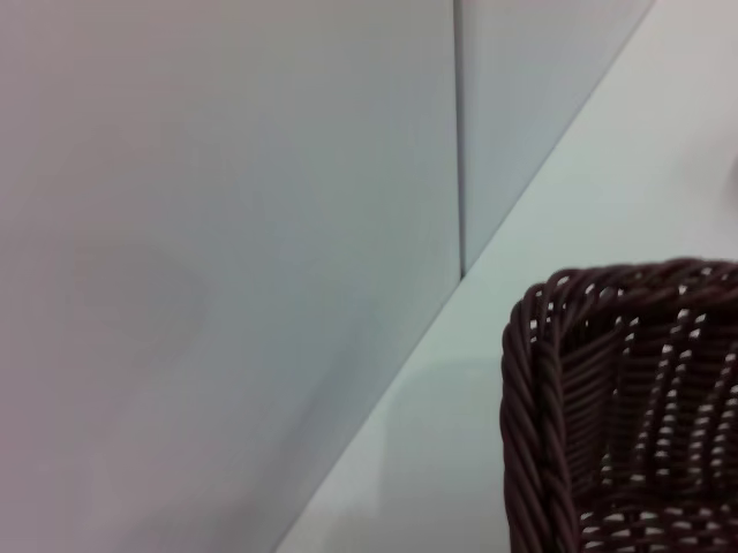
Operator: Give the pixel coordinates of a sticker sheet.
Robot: This photo doesn't show any sticker sheet.
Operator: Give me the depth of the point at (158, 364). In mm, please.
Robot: 187 millimeters
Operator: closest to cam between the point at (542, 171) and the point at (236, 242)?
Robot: the point at (236, 242)
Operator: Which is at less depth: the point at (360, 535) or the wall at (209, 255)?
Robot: the wall at (209, 255)
